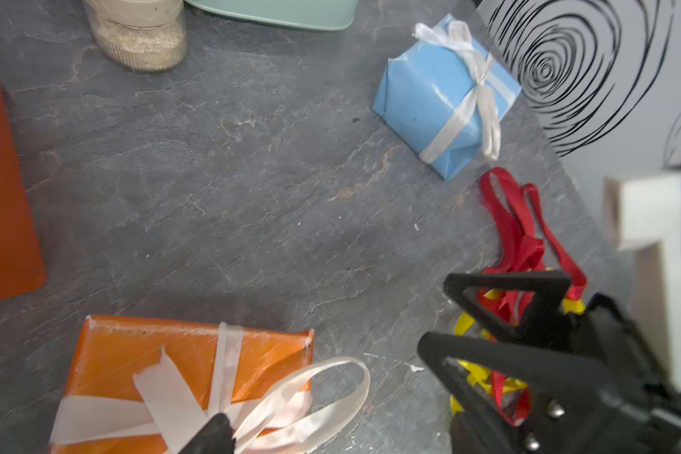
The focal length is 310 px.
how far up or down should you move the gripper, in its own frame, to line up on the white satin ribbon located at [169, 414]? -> 6.0 centimetres down.
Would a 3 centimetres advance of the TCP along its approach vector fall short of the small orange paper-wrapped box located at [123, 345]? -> Yes.
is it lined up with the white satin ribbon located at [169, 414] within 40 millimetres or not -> No.
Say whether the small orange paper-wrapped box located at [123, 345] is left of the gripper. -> Yes.
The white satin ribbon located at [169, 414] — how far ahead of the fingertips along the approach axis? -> 4.8 centimetres.
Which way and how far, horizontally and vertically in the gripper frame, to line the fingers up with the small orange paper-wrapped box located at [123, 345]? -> 12.1 centimetres to the left; 3.4 centimetres down.
